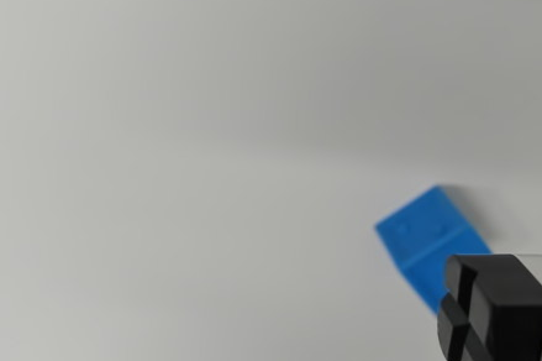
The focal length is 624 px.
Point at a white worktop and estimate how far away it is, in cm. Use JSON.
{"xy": [210, 74], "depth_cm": 40.4}
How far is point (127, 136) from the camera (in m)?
0.417
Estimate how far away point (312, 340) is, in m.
0.478
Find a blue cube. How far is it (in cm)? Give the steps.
Pixel: (430, 236)
Endpoints: (400, 272), (471, 225)
Size in pixels = sqrt((471 - 400)**2 + (272 - 225)**2) = 85 px
Physical size ~ 5.3 cm
Distance from the camera = focal length * physical size / size in pixels = 624 * 5.3 / 85 = 38.9 cm
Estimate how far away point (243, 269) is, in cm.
45.5
